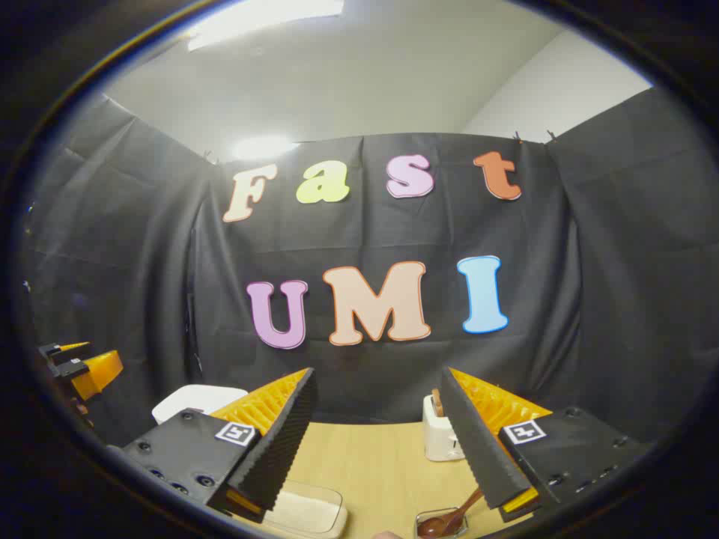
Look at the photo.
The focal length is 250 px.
At what distance from the camera does the point at x=511, y=290 appear?
1. 45.1 centimeters 2. 76.6 centimeters

2.

Estimate the distance that separates the point at x=511, y=290 and the point at x=419, y=248.
1. 19.6 centimeters 2. 9.6 centimeters 3. 40.0 centimeters

3.

Need to know if the point at x=466, y=163 is further from the camera than the point at x=470, y=333.
1. Yes 2. No

1.

